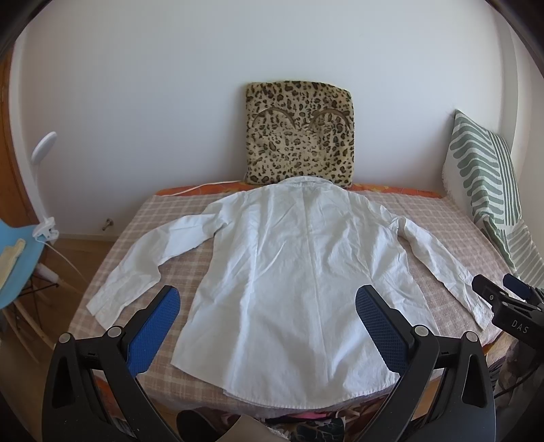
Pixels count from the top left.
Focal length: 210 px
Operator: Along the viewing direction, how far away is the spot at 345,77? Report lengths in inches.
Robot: 21.1 in.
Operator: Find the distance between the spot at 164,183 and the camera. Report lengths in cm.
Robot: 75.8 cm.
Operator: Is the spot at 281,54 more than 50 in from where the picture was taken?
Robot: No.
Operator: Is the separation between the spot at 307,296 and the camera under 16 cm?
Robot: No.
